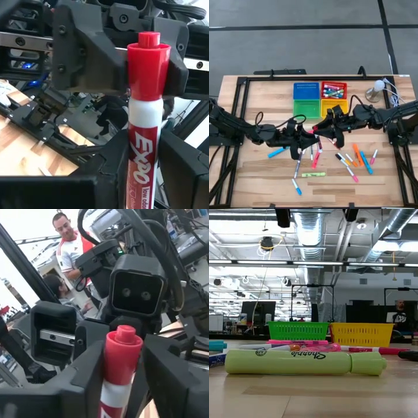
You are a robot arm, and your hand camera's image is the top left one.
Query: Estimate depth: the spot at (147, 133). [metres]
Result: roughly 0.088 metres
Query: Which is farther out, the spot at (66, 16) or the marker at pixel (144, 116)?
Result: the spot at (66, 16)
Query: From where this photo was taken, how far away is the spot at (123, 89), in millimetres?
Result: roughly 81 millimetres
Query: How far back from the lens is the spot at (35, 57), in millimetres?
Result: roughly 159 millimetres
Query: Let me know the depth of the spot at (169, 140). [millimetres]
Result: roughly 86 millimetres
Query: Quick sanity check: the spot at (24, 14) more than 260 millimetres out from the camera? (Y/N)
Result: N
